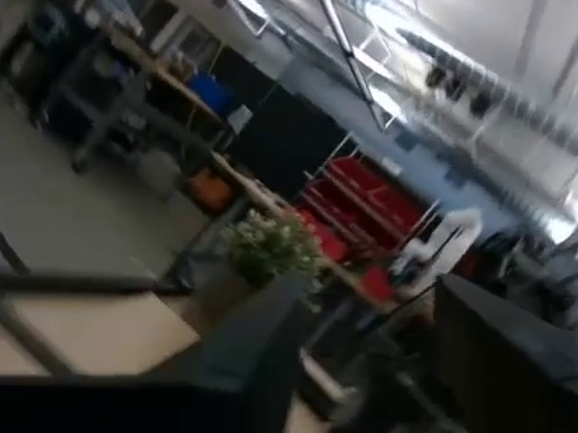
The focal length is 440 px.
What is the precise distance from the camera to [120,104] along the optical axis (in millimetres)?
3688

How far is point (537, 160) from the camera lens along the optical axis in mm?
3982

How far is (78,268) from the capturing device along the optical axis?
239.7 centimetres

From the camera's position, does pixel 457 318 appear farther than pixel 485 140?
No

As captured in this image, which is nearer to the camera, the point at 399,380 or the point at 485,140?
the point at 399,380

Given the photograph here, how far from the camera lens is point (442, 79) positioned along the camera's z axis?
4478 millimetres

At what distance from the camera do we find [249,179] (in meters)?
3.696

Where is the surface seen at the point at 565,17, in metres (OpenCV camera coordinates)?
(1.852, -1.345, 2.780)

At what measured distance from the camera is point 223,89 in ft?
13.004

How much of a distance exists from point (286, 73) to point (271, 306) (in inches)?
202.20

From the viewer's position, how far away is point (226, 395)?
0.054m

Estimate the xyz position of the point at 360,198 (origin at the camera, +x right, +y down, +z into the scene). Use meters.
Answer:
(0.701, -0.174, 4.291)

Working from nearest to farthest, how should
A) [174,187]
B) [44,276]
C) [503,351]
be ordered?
1. [503,351]
2. [44,276]
3. [174,187]

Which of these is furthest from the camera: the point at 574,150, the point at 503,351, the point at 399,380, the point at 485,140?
the point at 485,140

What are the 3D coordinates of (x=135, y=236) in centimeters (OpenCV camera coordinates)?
(-106.5, 14.4, 323.6)

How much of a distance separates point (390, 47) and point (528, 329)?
5.049m

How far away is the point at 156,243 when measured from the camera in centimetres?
336.2

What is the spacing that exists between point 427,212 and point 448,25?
69.26 inches

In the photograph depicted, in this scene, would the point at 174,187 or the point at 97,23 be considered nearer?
the point at 97,23

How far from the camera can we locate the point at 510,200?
164.83 inches

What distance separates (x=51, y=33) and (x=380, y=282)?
127.72 inches

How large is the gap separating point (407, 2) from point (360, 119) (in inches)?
52.03

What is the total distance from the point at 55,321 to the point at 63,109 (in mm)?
3826
